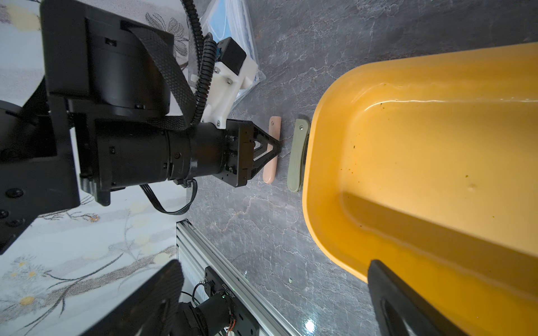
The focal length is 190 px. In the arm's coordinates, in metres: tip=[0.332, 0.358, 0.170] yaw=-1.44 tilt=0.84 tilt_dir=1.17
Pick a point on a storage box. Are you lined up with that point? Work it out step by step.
Storage box: at (310, 185)
Going straight down, the gripper lands at: (373, 205)
Error right in the image ≈ -0.043 m
Error up in the image ≈ 0.022 m
Image right, in the arm's axes = (cos(yaw), sin(yaw)) = (cos(-1.44), sin(-1.44)) = (0.130, -0.991)
Image up, in the arm's axes = (-sin(yaw), cos(yaw)) = (0.991, 0.130)
Move = error right · image right + error up · image up = -0.043 · (0.130, -0.991) + 0.022 · (0.991, 0.130) = (0.016, 0.045) m
New position = tip + move = (0.332, 0.358) + (0.016, 0.045) = (0.348, 0.403) m
Length of the move = √(0.016² + 0.045²) = 0.048 m
Lined up (within 0.02 m)? 0.048 ≥ 0.02, so no
